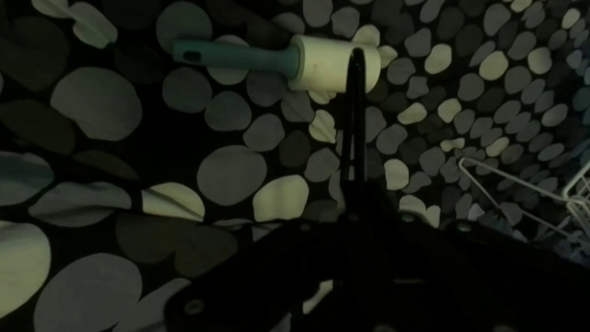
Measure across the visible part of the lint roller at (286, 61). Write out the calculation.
Real span ≈ 23.3 cm
Edges: (173, 55), (380, 67)
Span in pixels = √((380 − 173)² + (67 − 55)²) = 207 px
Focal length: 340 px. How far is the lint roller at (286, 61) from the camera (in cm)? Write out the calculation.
Distance = focal length × real span ÷ span in pixels = 340 × 23.3 ÷ 207 = 38.3 cm
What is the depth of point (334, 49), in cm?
38.5
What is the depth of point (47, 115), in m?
0.345
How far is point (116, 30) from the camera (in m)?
0.333
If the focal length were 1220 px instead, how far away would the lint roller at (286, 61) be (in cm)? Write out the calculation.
Distance = focal length × real span ÷ span in pixels = 1220 × 23.3 ÷ 207 = 137.3 cm
